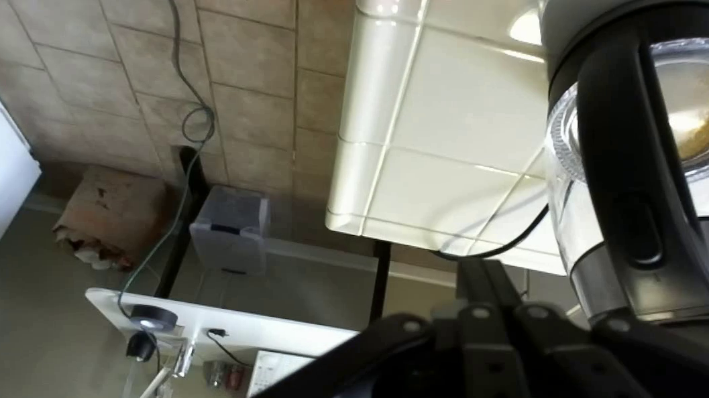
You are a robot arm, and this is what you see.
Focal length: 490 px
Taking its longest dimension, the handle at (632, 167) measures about 0.15 m.
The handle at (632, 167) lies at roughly 0.23 m from the camera.
